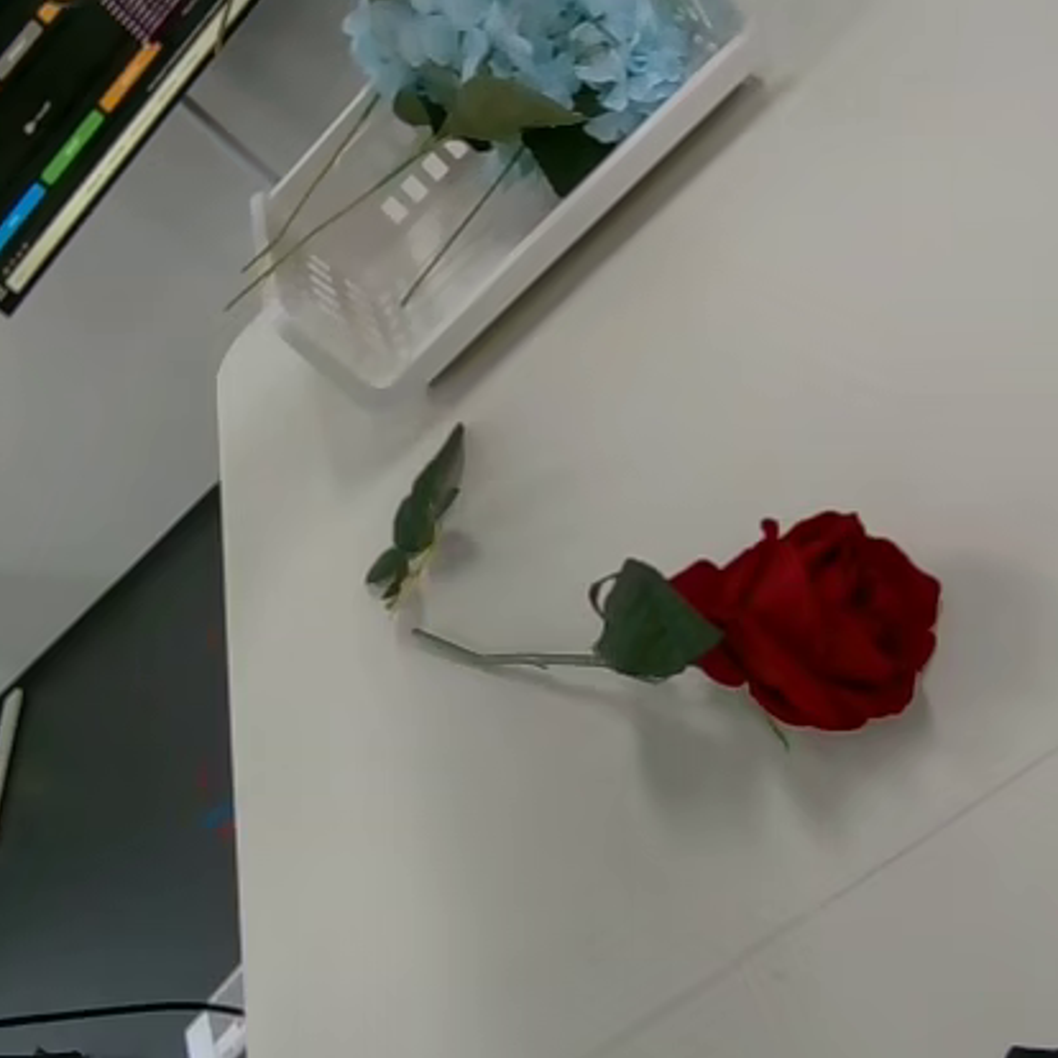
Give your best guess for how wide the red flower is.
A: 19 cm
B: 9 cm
B
